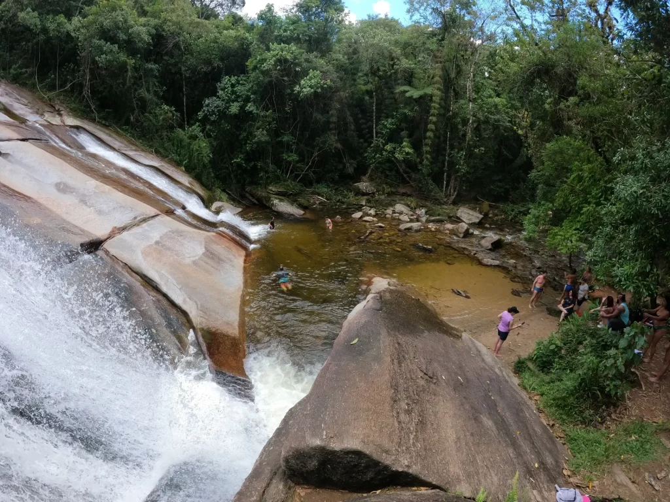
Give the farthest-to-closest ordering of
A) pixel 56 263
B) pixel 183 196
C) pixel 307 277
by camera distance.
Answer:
pixel 183 196 → pixel 307 277 → pixel 56 263

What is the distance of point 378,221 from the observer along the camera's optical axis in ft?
61.0

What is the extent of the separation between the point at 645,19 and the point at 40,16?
21.7 m

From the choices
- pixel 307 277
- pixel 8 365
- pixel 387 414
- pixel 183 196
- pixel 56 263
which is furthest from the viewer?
pixel 183 196

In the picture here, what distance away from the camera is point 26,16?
55.8ft

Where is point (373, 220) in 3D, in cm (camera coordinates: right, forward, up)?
(175, 1864, 139)

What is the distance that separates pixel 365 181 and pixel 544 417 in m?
16.5

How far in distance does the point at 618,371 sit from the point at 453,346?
270cm

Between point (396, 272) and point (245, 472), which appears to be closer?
point (245, 472)

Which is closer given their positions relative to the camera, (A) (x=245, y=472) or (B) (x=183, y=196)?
(A) (x=245, y=472)

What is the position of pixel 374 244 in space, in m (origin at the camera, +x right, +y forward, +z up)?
(1.55, 15.96, 0.24)

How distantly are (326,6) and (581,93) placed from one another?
15.4 metres

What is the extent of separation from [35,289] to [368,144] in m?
17.4

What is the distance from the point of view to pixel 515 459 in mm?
5719

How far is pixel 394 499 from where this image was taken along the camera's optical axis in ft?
14.6

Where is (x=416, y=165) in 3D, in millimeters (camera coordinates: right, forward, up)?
(4408, 22109, 4620)

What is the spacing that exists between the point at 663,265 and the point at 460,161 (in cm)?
1481

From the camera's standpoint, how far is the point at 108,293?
8.52 metres

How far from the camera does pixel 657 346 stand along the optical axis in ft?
28.1

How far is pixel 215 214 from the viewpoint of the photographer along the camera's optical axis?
16.5 m

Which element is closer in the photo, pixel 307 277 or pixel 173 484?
pixel 173 484

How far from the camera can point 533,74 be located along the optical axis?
37.6ft

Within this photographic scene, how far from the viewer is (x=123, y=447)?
6.32 m
